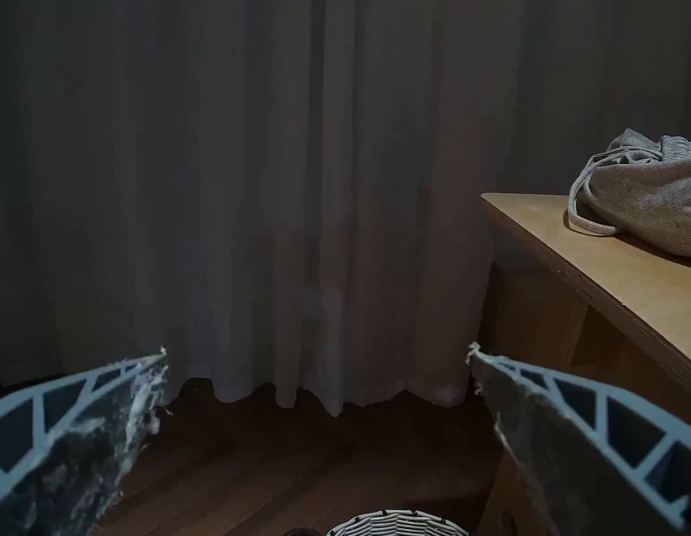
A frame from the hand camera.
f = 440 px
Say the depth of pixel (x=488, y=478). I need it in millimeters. Roughly 1059 mm
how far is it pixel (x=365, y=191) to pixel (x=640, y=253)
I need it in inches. Roughly 28.7 in
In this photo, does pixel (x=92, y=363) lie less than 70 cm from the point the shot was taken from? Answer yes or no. No
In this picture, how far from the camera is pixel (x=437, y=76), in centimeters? Roughly 99.9 cm
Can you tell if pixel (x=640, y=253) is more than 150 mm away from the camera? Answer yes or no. Yes
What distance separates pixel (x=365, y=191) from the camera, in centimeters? Roughly 103.9 cm
